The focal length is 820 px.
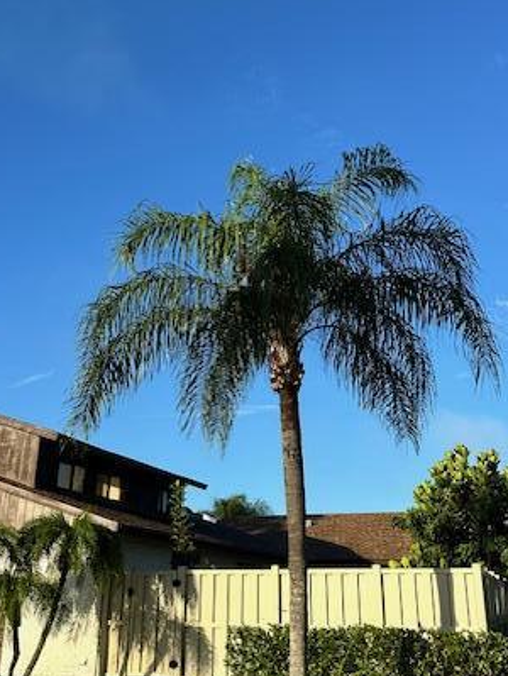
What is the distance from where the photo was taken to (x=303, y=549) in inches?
451

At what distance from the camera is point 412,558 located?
23477mm

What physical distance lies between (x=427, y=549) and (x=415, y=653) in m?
10.9

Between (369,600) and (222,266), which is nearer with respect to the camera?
(222,266)

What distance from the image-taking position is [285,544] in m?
30.6

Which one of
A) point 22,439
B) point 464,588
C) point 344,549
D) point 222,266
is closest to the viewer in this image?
point 222,266

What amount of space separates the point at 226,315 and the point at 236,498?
44738mm

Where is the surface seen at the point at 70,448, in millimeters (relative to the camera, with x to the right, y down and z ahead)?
(-4512, 2690, 20193)

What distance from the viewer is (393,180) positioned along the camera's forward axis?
1191cm

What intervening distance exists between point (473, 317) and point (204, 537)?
42.5 feet

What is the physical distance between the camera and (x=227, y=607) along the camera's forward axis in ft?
50.6

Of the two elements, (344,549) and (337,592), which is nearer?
(337,592)

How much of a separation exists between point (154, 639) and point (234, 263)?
8.21 metres

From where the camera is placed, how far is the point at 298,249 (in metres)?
10.8

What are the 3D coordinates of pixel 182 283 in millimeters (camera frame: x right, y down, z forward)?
(-1039, -788, 11751)

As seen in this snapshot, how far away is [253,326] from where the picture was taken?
11.1 meters

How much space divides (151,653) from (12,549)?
10.8 feet

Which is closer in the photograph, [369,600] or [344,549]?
[369,600]

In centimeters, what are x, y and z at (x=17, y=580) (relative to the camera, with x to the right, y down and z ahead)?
(-415, 425, 1458)

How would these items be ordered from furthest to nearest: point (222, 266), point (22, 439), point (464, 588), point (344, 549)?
point (344, 549)
point (22, 439)
point (464, 588)
point (222, 266)

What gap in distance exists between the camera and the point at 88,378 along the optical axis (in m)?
11.9

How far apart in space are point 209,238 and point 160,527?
11.0m

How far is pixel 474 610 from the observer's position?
13.6 m
